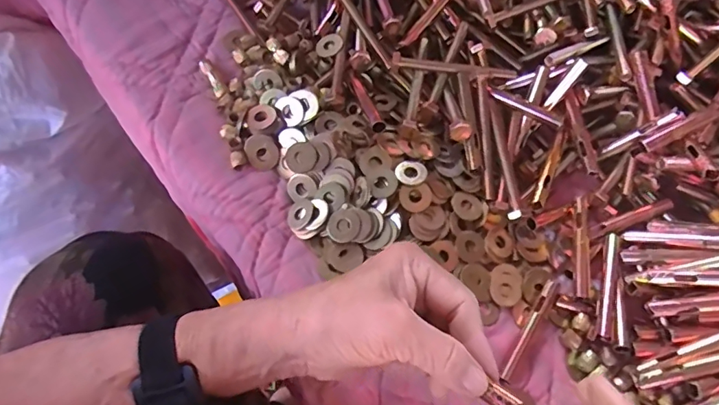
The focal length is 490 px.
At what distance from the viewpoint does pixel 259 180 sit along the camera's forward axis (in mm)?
384

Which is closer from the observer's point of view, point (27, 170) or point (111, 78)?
point (111, 78)

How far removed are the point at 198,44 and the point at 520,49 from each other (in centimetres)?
29.1

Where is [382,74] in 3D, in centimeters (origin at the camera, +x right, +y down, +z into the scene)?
(2.0, -11.5, 43.6)

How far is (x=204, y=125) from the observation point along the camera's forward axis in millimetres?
399

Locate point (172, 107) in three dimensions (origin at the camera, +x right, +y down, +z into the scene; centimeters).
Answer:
(-15.4, -7.8, 40.3)

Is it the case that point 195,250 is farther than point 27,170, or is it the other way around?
point 195,250

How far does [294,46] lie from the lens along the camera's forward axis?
425mm

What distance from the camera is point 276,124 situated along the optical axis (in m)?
0.391

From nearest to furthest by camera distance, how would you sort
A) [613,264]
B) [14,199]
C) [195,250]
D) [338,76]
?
[613,264] → [338,76] → [14,199] → [195,250]

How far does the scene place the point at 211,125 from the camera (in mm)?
398

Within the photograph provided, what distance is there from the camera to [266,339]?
0.255 meters

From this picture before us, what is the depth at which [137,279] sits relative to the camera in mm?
335

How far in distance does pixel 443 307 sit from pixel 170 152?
0.260m

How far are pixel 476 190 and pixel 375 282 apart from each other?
0.546ft

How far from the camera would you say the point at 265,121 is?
0.388 m

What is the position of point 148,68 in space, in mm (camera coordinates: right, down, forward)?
(-178, -113, 413)

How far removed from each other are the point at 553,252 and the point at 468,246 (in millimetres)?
73

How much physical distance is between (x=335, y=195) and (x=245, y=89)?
0.401ft

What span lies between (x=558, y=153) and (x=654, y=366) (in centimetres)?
17.4

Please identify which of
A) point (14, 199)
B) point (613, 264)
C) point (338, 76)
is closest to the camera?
point (613, 264)

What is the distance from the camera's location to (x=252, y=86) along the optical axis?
0.408 metres

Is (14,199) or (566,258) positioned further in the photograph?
(14,199)
